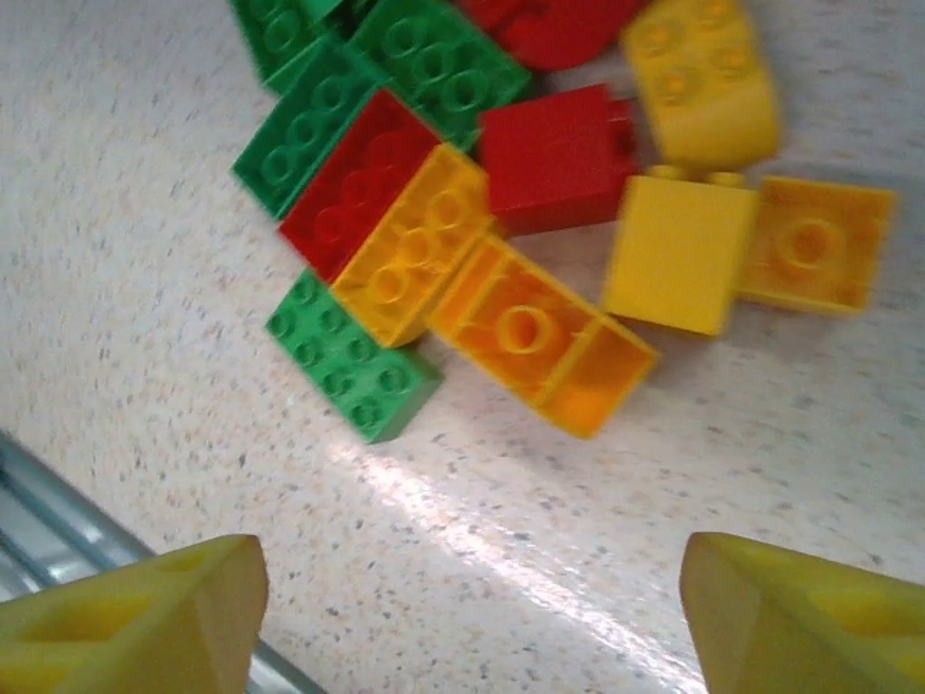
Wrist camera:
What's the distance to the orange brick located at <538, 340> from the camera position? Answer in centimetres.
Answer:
The orange brick located at <538, 340> sits about 15.5 cm away.
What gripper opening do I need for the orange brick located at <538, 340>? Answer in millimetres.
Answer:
Around 31 mm across.
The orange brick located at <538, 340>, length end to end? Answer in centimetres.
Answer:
It measures roughly 6.2 cm.
